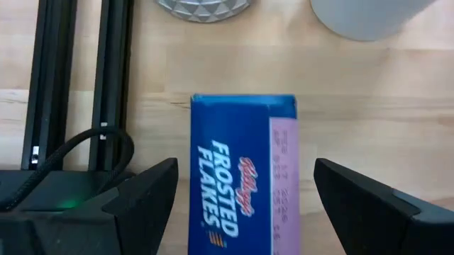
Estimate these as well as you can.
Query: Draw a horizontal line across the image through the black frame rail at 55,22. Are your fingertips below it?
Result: Yes.
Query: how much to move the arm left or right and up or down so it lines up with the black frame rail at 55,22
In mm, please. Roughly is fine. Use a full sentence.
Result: To point right at the black frame rail at 55,22, I need to shift 160 mm left and 76 mm up.
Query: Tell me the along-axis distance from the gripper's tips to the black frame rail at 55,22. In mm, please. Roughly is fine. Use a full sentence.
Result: In the gripper's forward direction, the gap from the tips to the black frame rail at 55,22 measures 119 mm.
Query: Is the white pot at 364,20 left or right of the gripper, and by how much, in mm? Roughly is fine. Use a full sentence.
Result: Seen from the wrist camera, the white pot at 364,20 is offset from the fingertips by 106 mm right.
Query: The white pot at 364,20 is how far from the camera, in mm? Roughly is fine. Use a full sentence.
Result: Measured from the camera, the white pot at 364,20 is 194 mm away.
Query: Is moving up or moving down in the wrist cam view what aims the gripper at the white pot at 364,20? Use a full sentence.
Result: Going by the hand-eye camera, the hand must shift toward the white pot at 364,20 up.
